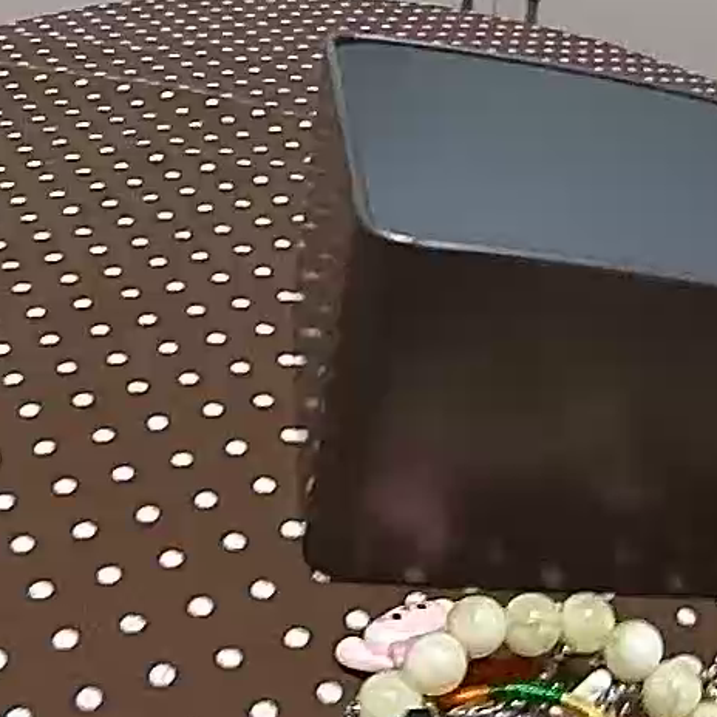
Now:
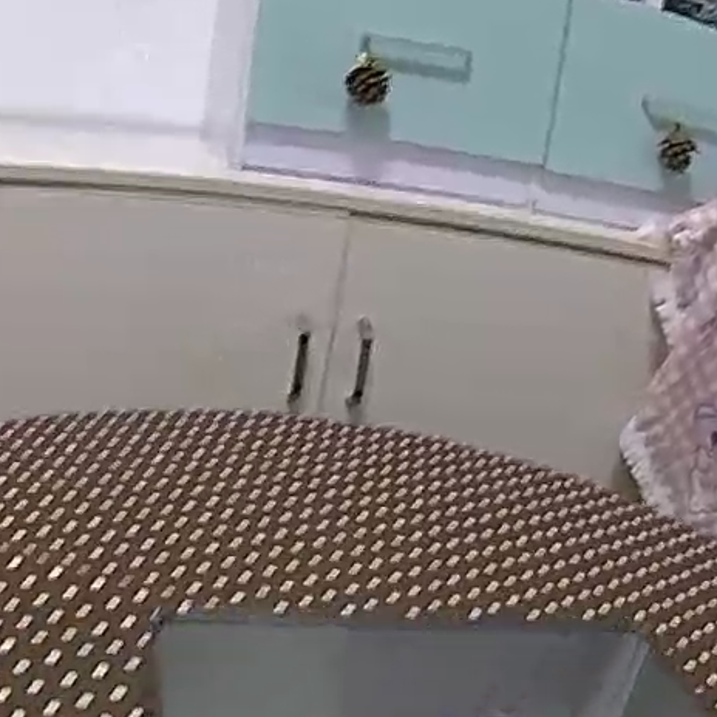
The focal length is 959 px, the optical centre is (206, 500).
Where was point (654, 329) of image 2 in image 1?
out of view
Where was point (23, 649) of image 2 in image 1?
[178, 159]
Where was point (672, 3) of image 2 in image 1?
out of view
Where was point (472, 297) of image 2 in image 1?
out of view
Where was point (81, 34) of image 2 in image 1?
out of view
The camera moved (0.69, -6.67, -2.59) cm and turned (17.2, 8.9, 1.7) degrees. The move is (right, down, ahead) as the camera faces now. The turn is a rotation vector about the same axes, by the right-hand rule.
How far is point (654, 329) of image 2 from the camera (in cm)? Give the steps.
Same point in image 1: out of view, so can't triangulate
Depth by eye ≈ 104.5 cm
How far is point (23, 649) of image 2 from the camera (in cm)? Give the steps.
Same point in image 1: (178, 159)
Lens distortion: too large to triangulate
Depth by eye ≈ 31.7 cm
